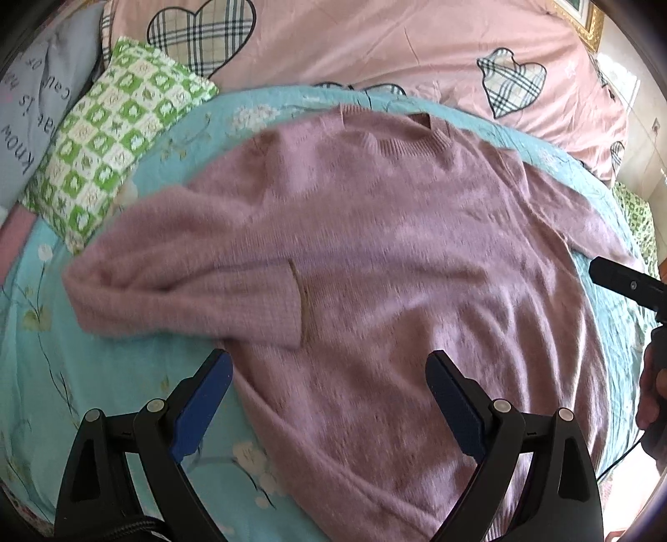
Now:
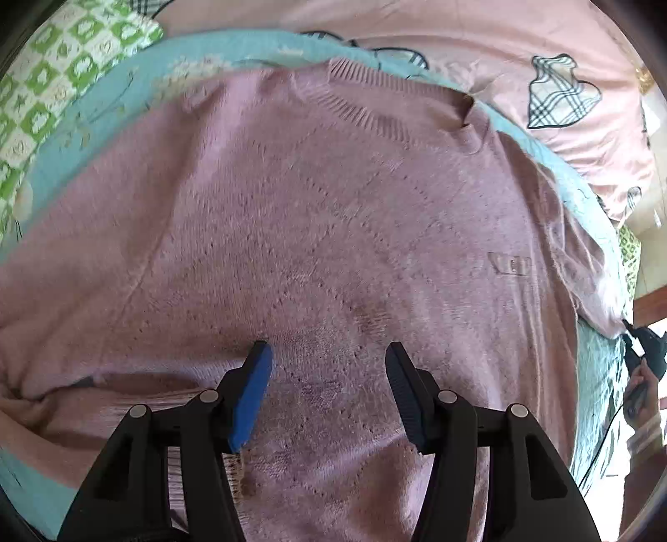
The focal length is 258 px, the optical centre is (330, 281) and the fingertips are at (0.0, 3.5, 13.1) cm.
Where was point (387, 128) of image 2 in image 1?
[383, 147]
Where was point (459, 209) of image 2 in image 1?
[437, 189]
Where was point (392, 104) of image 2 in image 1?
[382, 130]
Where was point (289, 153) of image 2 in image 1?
[326, 171]
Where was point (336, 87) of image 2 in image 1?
[347, 125]
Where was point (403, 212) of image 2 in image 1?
[401, 197]
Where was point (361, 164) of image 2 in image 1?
[370, 173]
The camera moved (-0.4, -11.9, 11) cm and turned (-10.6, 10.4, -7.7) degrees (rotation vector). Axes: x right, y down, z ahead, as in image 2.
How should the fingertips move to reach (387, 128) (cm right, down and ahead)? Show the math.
Same point in image 1: (383, 147)
Lens distortion: too large to triangulate
Depth by eye ≈ 18.8 cm
Right of the camera ≈ 4.9 cm
Down from the camera ≈ -13.1 cm
From the fingertips = (right, down, depth) - fingertips = (4.9, -13.1, 18.8) - (0.0, 3.5, 13.1) = (4.9, -16.6, 5.7) cm
Is that point where the fingertips would close? no
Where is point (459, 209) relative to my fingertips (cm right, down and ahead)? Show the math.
Same point in image 1: (437, 189)
Lens distortion: too large to triangulate
Depth by eye ≈ 19.4 cm
Right of the camera ≈ 11.0 cm
Down from the camera ≈ -6.1 cm
From the fingertips = (right, down, depth) - fingertips = (11.0, -6.1, 19.4) - (0.0, 3.5, 13.1) = (11.0, -9.6, 6.3) cm
Is that point where the fingertips would close? no
